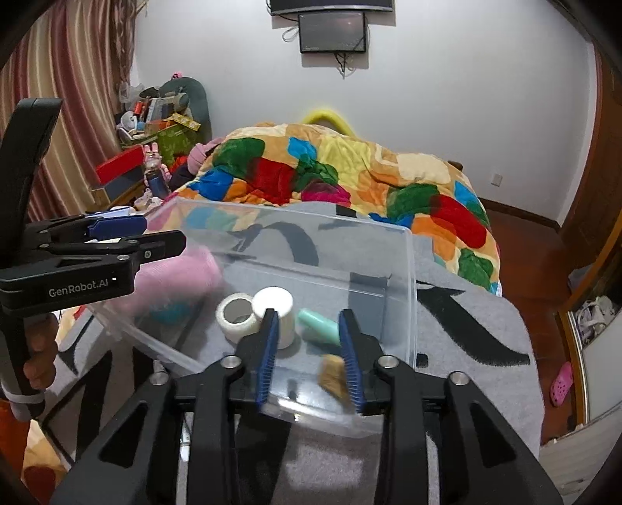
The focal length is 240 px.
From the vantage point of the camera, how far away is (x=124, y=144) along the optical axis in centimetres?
130.9

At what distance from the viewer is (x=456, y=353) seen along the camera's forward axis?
17.2 centimetres

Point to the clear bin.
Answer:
[410, 295]

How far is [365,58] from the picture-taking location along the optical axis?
105.2cm

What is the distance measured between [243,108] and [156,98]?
0.702 metres

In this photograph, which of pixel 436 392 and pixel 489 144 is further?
pixel 489 144

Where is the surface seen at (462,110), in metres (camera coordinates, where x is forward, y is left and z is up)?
(1.083, -1.019, 0.957)

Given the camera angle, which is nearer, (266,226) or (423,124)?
(266,226)

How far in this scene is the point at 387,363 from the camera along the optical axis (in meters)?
0.070

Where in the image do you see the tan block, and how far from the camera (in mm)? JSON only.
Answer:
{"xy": [332, 375], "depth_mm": 155}

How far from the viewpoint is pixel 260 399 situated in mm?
63

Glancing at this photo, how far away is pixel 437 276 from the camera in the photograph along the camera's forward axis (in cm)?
27.8

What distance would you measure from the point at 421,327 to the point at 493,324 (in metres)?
0.089

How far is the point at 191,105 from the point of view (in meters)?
1.332

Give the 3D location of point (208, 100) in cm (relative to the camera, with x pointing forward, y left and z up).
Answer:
(142.1, 73.5, 119.0)

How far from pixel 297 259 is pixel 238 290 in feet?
0.226

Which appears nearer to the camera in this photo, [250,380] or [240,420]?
[250,380]

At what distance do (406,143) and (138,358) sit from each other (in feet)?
5.628

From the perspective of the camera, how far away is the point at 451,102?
1.080 m
